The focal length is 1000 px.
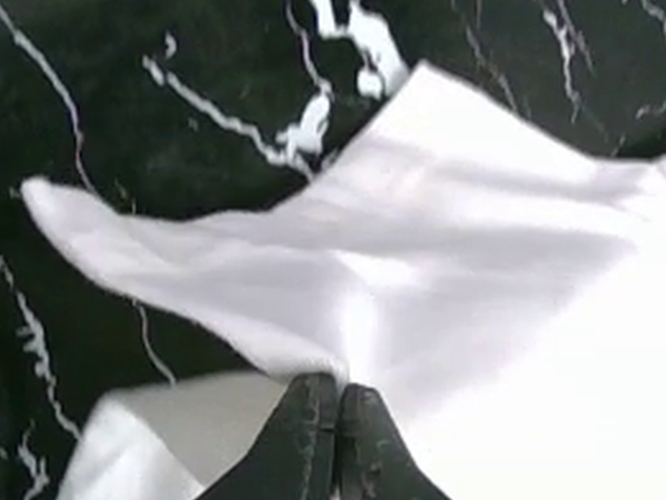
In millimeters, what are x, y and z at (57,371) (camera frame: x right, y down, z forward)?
(-67, 30, 243)

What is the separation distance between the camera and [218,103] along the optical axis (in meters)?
0.26

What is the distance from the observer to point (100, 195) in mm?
249

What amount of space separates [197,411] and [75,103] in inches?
3.27

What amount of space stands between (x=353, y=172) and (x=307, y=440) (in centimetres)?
16.7

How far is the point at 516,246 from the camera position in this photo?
289 mm

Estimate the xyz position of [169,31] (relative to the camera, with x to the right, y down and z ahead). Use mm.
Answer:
(-42, -56, 259)

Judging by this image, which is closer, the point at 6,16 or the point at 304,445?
the point at 304,445

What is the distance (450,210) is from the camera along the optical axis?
28.6 centimetres

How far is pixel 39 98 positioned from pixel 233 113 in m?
0.05

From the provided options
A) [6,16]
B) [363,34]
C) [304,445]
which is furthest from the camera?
[363,34]

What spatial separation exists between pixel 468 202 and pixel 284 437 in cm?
17.9

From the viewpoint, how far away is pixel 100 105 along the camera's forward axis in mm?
251

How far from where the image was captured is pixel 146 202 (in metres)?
0.25

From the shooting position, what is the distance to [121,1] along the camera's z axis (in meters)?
0.25

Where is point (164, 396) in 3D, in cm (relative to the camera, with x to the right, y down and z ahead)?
(-4.3, 3.7, 25.3)

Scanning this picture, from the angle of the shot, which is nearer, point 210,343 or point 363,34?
point 210,343

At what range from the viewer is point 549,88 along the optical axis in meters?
0.31

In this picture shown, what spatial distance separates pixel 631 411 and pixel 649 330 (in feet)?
0.09

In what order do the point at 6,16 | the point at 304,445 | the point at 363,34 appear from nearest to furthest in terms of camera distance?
the point at 304,445, the point at 6,16, the point at 363,34

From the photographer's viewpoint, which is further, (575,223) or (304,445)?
(575,223)

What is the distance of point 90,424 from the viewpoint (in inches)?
9.64

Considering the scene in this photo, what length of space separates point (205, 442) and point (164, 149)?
0.08 m
